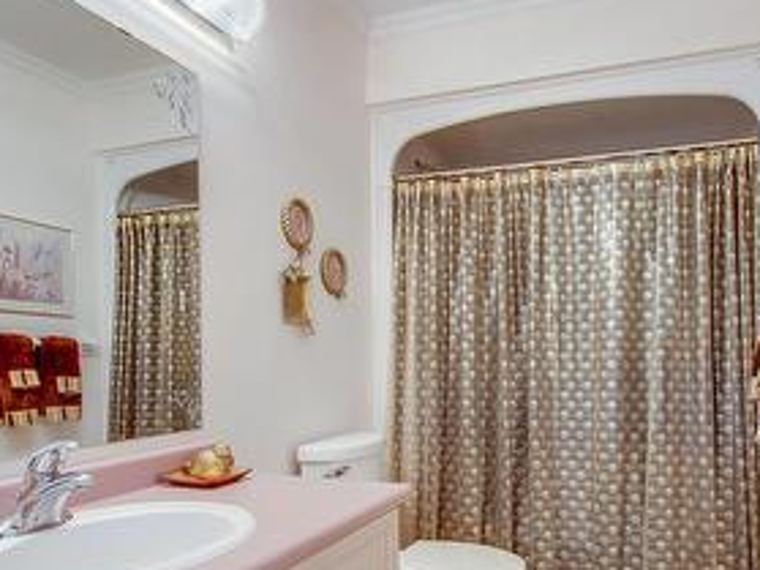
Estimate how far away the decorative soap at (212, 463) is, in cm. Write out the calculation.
Edges: (182, 467), (232, 452)
Physical span ≈ 12.5 cm
Span in pixels = √((232 - 182)² + (467 - 452)²) = 52 px
Focal length ≈ 590 px
Distance from the camera = focal length × physical span / span in pixels = 590 × 12.5 / 52 = 141.8 cm
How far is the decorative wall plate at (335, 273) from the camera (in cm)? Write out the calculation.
Edges: (333, 248), (333, 298)
Physical span ≈ 18.2 cm
Span in pixels = 298 - 248 = 50 px
Distance from the camera = focal length × physical span / span in pixels = 590 × 18.2 / 50 = 214.8 cm
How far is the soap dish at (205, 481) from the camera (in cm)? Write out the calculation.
Edges: (160, 479), (248, 477)
Physical span ≈ 20.4 cm
Span in pixels = √((248 - 160)² + (479 - 477)²) = 88 px
Distance from the camera = focal length × physical span / span in pixels = 590 × 20.4 / 88 = 136.8 cm
